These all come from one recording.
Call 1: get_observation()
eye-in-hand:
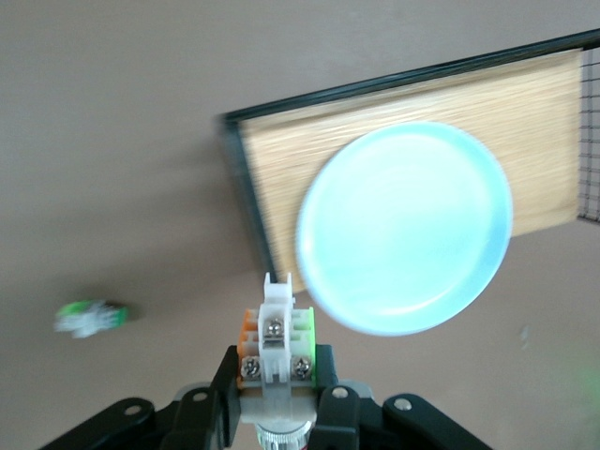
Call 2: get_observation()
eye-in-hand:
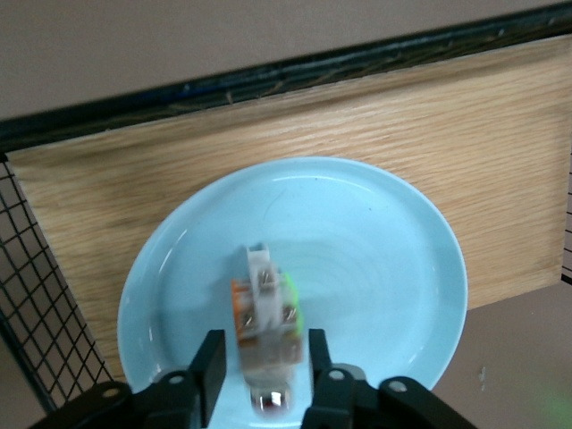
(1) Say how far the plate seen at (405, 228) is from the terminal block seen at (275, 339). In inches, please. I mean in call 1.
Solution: 8.5
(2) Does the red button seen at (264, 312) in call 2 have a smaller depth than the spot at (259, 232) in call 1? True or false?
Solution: true
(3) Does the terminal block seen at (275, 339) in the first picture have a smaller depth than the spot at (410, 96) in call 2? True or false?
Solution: true
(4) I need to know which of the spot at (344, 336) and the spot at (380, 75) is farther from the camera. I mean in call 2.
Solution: spot at (344, 336)
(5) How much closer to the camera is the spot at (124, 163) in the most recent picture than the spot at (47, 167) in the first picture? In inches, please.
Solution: 10.1
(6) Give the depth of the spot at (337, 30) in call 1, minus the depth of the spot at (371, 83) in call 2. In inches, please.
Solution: 9.8
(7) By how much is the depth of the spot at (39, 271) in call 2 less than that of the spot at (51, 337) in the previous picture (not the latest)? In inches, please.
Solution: 5.8
